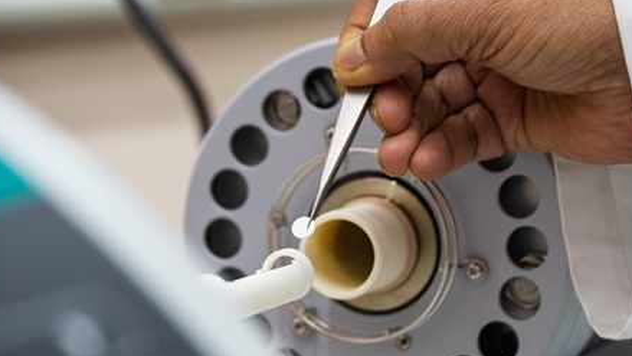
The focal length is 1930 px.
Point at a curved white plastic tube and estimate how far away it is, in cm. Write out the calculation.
Position in the image: (267, 284)
Endpoints: (218, 294), (313, 270)
Apparent size = sqrt((313 - 218)**2 + (294 - 270)**2) = 98 px
True size ~ 3.0 cm
Depth = focal length * true size / apparent size = 1930 * 3.0 / 98 = 59.1 cm
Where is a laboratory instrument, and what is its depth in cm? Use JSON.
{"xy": [362, 95], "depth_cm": 65.3}
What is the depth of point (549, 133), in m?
0.671
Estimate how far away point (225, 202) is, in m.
0.687
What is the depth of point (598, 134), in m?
0.671
